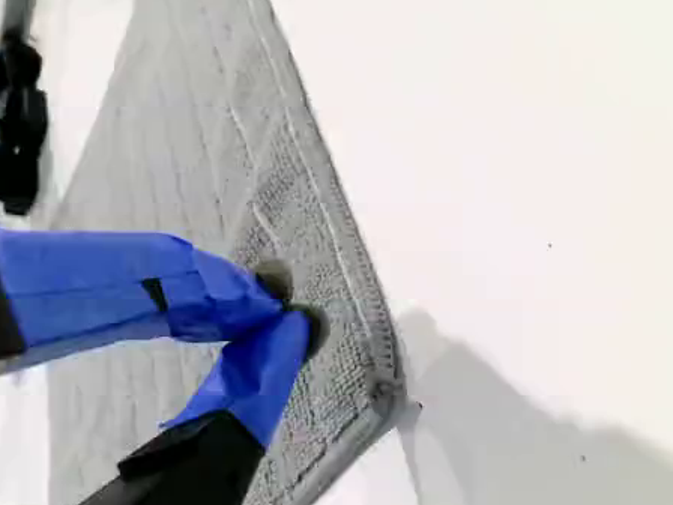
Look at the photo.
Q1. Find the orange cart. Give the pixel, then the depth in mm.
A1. The camera can't see the orange cart from here.

Q2. Which of the spot at x=344, y=368 and the spot at x=232, y=74 is at the greater distance from the camera?
A2. My answer is the spot at x=232, y=74.

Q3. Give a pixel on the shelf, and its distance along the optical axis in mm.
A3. I can't answer that: there isn't a shelf in the photo.

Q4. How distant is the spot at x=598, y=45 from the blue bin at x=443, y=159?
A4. I don't see a blue bin.

Q5. For this image, determine the depth of the cloth at x=193, y=161.
A5. Around 279 mm.

